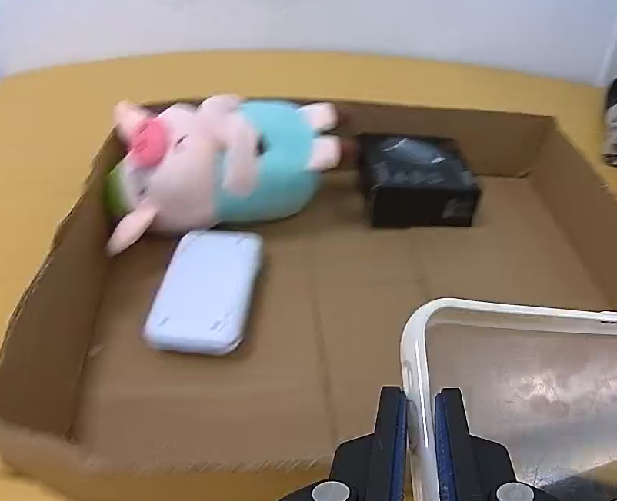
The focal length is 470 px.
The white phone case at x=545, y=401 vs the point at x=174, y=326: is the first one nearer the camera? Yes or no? Yes
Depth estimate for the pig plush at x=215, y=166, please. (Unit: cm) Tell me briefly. 35.0 cm from the camera.
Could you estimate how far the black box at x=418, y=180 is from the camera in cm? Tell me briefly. Looks like 39.8 cm.
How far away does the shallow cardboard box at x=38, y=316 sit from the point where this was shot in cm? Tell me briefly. Close to 25.0 cm.
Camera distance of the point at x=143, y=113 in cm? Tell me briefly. 37.5 cm from the camera.
